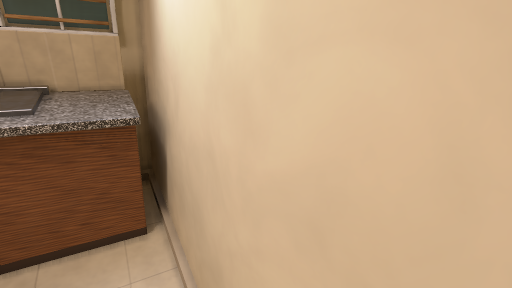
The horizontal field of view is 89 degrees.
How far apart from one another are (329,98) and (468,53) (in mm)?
183

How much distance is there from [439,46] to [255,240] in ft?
1.98

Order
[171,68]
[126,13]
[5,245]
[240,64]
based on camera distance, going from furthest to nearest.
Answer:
[126,13] → [5,245] → [171,68] → [240,64]

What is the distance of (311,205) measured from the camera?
19.00 inches

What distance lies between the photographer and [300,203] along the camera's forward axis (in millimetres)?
511

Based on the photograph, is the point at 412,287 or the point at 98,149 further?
the point at 98,149

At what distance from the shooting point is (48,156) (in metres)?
1.35

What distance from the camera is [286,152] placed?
0.53 metres

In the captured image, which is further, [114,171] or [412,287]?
[114,171]

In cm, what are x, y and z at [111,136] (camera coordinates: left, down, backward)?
(80.1, -4.2, -145.7)

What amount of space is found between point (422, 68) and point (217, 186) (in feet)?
2.46

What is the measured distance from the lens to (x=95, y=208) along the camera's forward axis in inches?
62.35

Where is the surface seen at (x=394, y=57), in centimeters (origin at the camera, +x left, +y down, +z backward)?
(-16.4, -10.2, -31.0)

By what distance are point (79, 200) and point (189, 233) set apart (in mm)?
680

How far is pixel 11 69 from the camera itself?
1.51 metres

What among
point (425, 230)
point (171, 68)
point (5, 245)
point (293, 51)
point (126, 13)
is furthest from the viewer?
point (126, 13)

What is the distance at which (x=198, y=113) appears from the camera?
3.298 ft

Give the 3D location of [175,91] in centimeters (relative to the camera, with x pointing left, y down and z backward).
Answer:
(39.2, -25.6, -128.0)

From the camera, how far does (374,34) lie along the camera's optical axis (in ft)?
1.08

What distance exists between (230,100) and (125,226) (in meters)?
1.44

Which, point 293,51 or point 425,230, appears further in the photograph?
point 293,51

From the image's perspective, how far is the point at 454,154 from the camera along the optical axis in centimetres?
26.9

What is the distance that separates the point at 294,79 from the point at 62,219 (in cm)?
167.0
